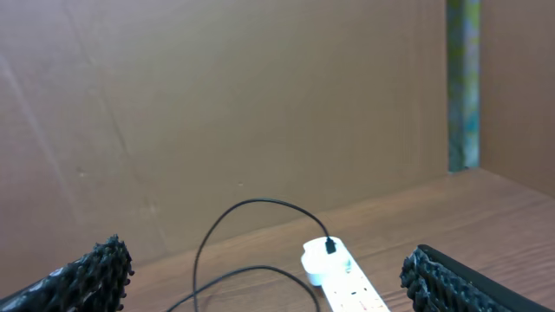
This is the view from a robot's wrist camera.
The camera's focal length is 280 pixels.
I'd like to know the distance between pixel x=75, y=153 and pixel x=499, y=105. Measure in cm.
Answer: 83.4 cm.
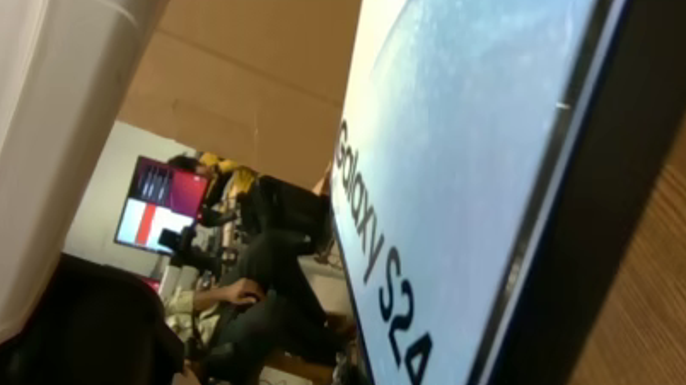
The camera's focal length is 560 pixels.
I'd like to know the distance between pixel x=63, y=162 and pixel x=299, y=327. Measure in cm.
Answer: 190.4 cm.
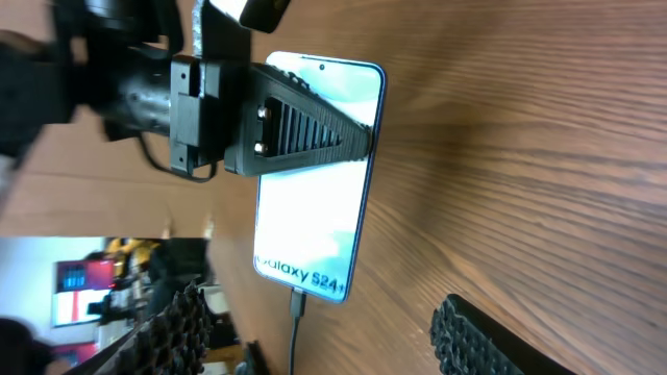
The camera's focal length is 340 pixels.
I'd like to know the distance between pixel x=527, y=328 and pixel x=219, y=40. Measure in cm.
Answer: 27.5 cm.
